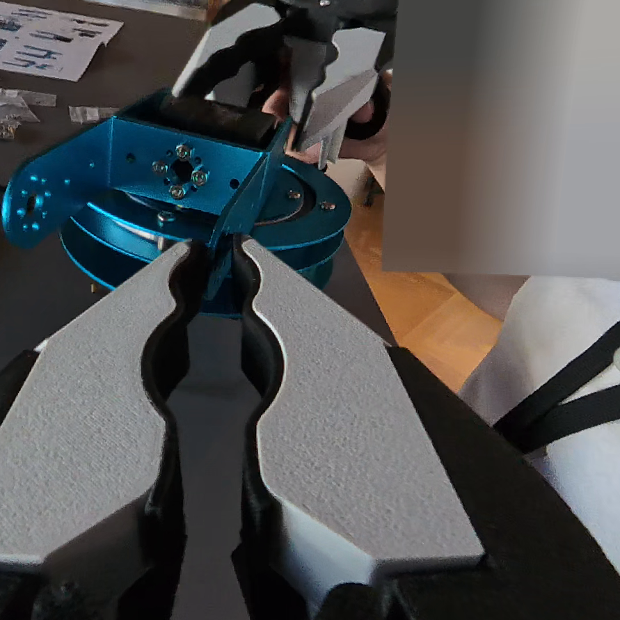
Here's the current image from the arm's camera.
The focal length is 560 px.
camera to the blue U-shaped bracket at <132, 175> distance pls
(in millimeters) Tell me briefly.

The estimated depth of the blue U-shaped bracket at <132, 175> from the camera is 182 mm.

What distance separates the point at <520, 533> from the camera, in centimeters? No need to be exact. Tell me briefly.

The point at <520, 533> sits 7 cm from the camera.

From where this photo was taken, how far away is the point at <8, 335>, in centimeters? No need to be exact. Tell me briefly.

The camera sees the point at <8, 335> at a depth of 23 cm.

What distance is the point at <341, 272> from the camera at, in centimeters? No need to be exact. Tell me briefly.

Along the camera's viewing axis, the point at <341, 272> is 35 cm out.

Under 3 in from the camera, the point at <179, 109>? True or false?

False.

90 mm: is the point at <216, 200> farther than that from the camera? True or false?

True.

